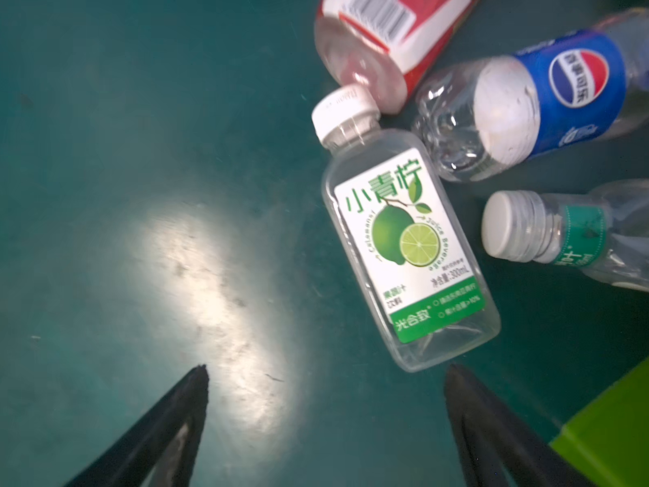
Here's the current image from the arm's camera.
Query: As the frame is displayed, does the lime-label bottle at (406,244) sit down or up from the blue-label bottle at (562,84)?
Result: Down
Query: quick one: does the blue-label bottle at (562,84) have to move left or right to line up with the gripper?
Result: Left
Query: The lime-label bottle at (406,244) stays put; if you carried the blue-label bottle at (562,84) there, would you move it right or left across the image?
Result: Left
